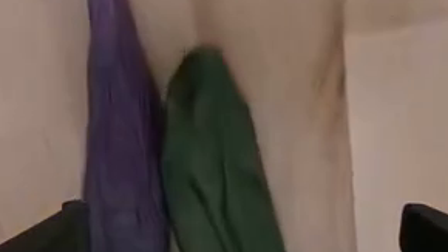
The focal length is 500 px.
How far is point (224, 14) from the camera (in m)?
0.160
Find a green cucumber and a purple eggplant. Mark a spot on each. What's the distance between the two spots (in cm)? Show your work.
Green cucumber: pixel (226, 226), depth ≈ 16.6 cm
Purple eggplant: pixel (121, 195), depth ≈ 15.9 cm
Gap in the image plane ≈ 3.5 cm
Depth gap = 16.6 - 15.9 = 0.7 cm
Total distance = sqrt(gap in the image plane^2 + depth gap^2) = sqrt(3.5^2 + 0.7^2) = 3.6 cm
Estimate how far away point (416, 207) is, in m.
0.103
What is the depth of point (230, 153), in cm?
16.2
